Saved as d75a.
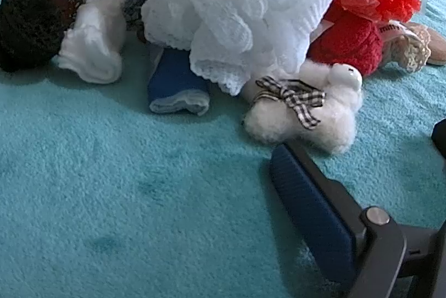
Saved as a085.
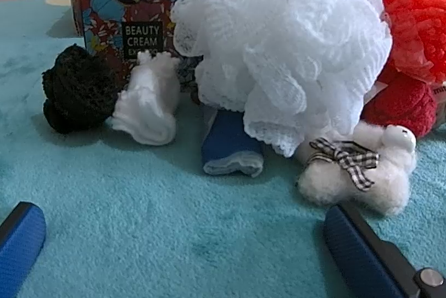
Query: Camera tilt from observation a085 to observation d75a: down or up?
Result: down
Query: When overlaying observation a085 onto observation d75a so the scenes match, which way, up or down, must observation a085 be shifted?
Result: up
